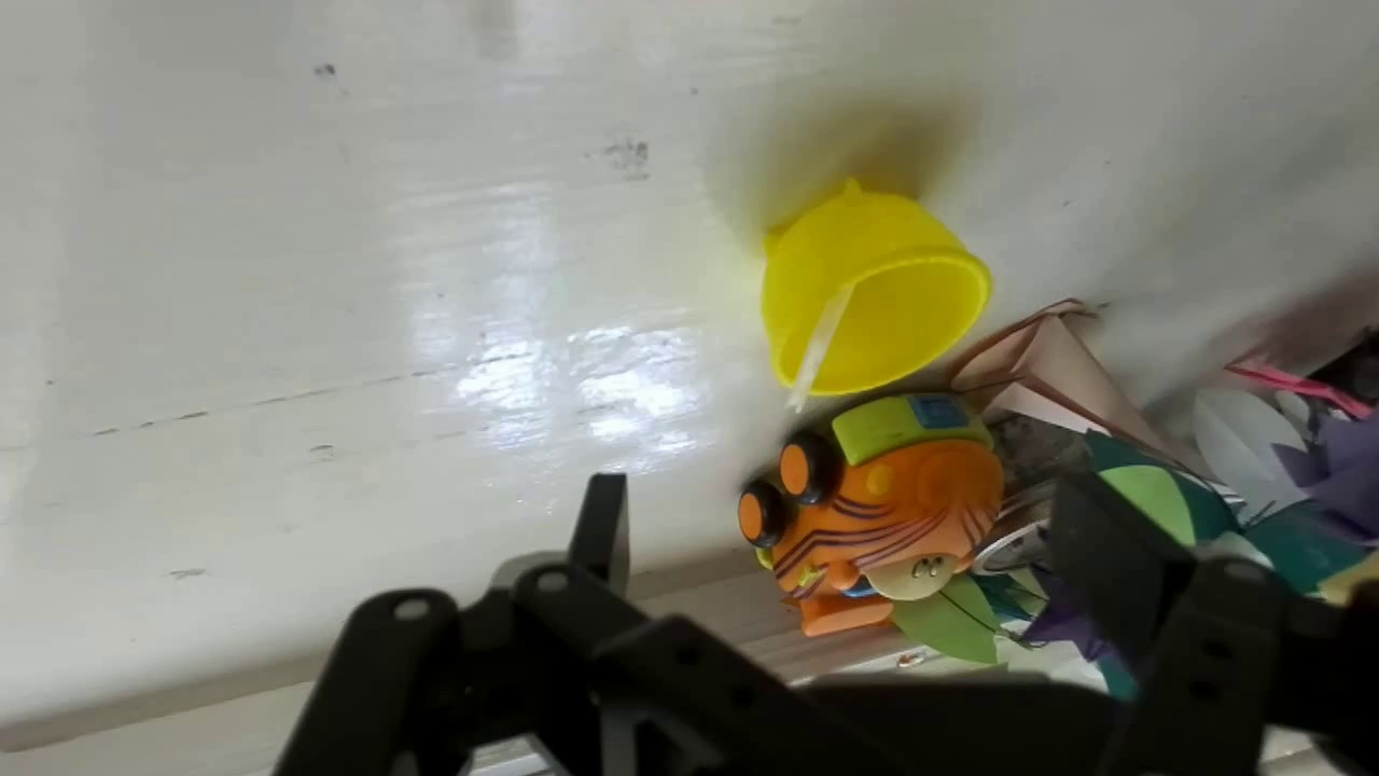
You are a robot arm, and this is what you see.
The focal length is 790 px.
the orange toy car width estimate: 11 centimetres
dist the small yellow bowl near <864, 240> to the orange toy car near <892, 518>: 15 centimetres
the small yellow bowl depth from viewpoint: 18 centimetres
